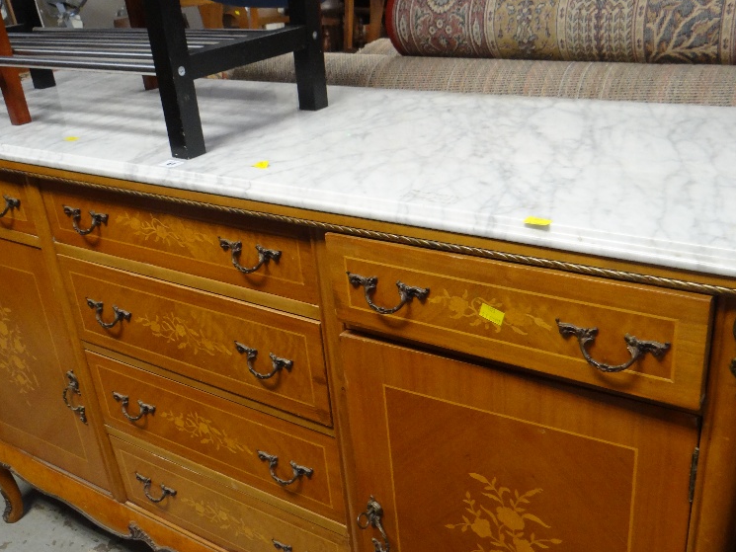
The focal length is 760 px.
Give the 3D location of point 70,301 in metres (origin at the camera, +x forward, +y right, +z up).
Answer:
(1.34, -0.52, -0.05)

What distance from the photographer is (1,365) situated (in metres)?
1.58

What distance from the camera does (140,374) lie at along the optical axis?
1.30 m

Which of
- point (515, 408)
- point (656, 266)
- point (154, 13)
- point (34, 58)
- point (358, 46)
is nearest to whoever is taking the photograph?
point (656, 266)

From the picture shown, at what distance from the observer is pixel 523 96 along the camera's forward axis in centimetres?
134

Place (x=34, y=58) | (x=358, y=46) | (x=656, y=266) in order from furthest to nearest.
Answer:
(x=358, y=46) > (x=34, y=58) > (x=656, y=266)

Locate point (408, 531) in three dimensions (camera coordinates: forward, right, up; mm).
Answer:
(1018, 55, -345)

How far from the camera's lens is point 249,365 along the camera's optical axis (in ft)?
3.63

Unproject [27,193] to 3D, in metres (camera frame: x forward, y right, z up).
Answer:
(1.28, -0.57, 0.14)

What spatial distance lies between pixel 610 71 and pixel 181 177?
2.57ft

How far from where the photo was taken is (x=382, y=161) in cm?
98

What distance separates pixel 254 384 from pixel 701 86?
0.86 metres

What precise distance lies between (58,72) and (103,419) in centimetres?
90

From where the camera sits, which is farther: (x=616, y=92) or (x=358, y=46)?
(x=358, y=46)

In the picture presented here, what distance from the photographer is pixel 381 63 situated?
5.25 ft

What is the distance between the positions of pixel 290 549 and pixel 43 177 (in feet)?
2.35

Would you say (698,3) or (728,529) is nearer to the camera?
(728,529)

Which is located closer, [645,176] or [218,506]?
[645,176]

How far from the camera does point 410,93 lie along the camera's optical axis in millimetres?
1344

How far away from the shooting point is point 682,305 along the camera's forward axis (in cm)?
68

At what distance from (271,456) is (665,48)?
96 centimetres

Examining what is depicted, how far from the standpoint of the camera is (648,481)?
30.9 inches

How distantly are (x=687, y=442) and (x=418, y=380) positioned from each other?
0.31m
